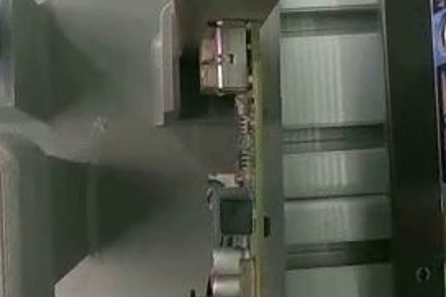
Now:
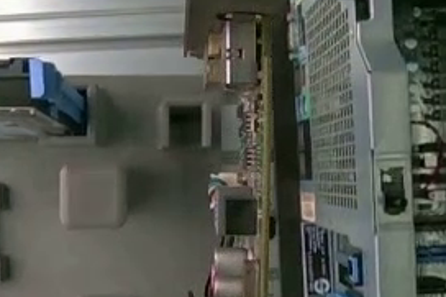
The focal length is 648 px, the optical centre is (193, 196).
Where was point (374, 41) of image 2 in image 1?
out of view
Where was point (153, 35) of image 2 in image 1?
out of view
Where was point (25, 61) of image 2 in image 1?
out of view
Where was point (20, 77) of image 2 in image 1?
out of view
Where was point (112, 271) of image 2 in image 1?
out of view
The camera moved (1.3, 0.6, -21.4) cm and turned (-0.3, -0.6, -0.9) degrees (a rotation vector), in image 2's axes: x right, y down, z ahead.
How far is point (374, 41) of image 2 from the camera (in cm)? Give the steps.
In image 1: out of view, so can't triangulate
Depth ≈ 28.1 cm
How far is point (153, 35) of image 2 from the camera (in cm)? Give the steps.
In image 1: out of view, so can't triangulate
Depth ≈ 43.4 cm
